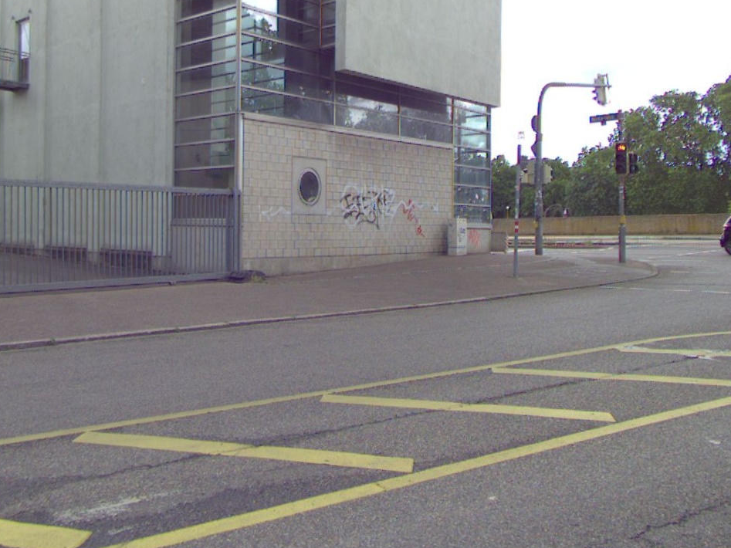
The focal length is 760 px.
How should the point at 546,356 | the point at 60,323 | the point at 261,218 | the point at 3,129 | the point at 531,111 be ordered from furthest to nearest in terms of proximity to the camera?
1. the point at 531,111
2. the point at 3,129
3. the point at 261,218
4. the point at 60,323
5. the point at 546,356

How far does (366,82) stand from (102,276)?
998 centimetres

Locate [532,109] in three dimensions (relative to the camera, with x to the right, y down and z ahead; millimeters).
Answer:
(5707, -5532, 27389)

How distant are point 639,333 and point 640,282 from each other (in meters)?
6.91

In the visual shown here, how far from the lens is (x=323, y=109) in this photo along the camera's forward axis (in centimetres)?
1984

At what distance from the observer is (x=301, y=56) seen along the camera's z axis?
19927 millimetres

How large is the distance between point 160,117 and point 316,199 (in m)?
4.46

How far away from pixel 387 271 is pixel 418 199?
6.20 metres

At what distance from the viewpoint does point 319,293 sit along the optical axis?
45.2 ft

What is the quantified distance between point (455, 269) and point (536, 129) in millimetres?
10890

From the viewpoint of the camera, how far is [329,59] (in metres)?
18.4

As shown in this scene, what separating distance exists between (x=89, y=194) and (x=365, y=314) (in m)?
12.0

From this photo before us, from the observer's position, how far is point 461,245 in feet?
80.9

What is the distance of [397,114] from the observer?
885 inches

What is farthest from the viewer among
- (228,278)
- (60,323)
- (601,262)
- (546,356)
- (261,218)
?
(601,262)

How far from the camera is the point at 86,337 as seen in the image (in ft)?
29.8

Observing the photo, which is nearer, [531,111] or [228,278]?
[228,278]

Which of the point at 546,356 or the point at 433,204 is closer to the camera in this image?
the point at 546,356

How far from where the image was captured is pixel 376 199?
2170 centimetres

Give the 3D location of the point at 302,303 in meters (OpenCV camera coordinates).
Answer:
(-1.06, 0.47, 12.65)

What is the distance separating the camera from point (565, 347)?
858 centimetres

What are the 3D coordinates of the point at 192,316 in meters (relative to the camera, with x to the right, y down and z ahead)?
(-2.49, 0.61, 10.83)

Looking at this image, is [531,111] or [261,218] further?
[531,111]
